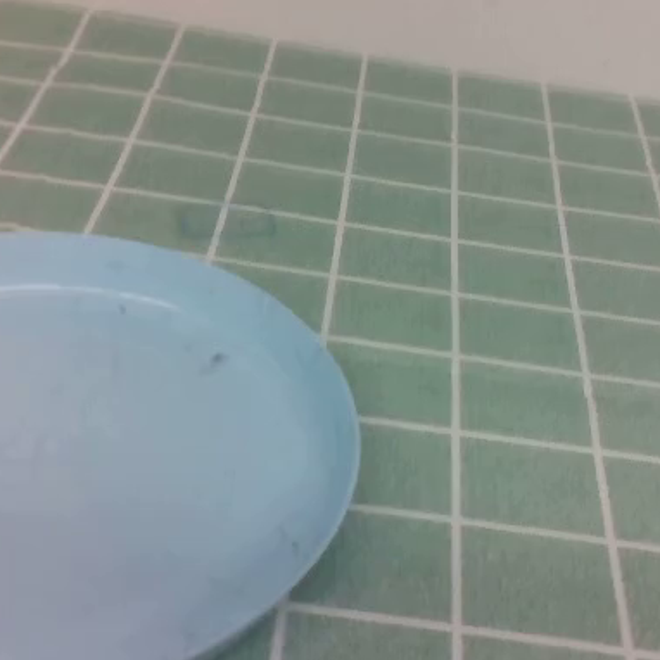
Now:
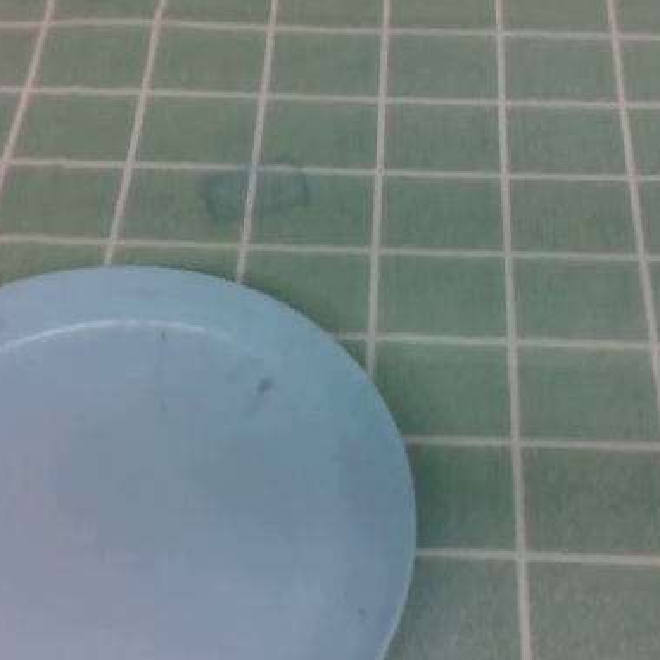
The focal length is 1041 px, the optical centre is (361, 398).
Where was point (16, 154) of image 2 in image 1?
[2, 167]
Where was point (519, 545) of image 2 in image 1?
[454, 511]
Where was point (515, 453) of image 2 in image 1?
[454, 440]
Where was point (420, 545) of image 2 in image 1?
[358, 497]
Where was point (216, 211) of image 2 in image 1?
[187, 230]
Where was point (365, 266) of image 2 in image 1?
[322, 286]
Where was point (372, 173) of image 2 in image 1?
[334, 223]
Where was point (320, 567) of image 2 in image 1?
[257, 506]
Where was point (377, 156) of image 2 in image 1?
[340, 212]
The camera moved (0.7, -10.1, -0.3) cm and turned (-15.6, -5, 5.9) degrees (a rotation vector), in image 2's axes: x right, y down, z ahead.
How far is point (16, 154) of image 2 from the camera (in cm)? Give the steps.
In image 1: (2, 167)
Lens distortion: small
Corrected for the turn = (2, 167) rotated by (15.6, 5, -5.9) degrees = (33, -108)
Disparity in y = -108 − 154 = -262 px
Pixels from centre = -108 − 398 = -506 px
Depth = (focal length × move down − pixels from centre × move ahead) / disparity = (1041 × (-10.1) − (-506) × (-0.3)) / (-262) = (-10514.1 − 151.8) / (-262) = -10665.9 / (-262) = 40.7 cm
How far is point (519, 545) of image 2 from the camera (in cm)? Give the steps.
In image 1: (454, 511)
Lens distortion: small
Corrected for the turn = (454, 511) rotated by (15.6, 5, -5.9) degrees = (545, 210)
Disparity in y = 210 − 545 = -335 px
Pixels from centre = 210 − 398 = -188 px
Depth = (focal length × move down − pixels from centre × move ahead) / disparity = (1041 × (-10.1) − (-188) × (-0.3)) / (-335) = (-10514.1 − 56.4) / (-335) = -10570.5 / (-335) = 31.6 cm
